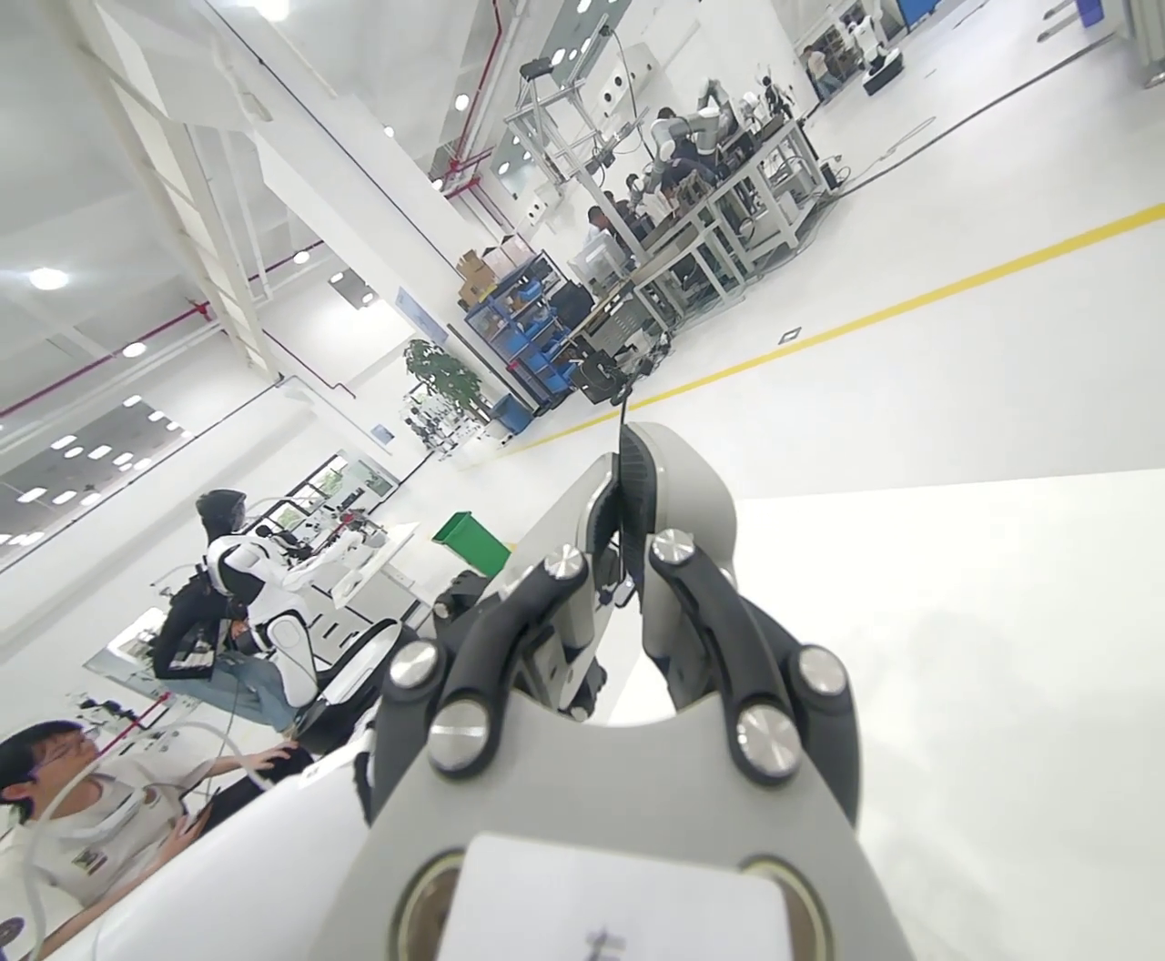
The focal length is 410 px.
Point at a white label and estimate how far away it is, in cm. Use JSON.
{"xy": [528, 899], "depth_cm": 4.5}
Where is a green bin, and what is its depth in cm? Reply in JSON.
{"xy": [462, 535], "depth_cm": 248.2}
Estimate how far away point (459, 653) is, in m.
0.072
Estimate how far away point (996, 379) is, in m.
1.282
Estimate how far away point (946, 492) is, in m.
0.378
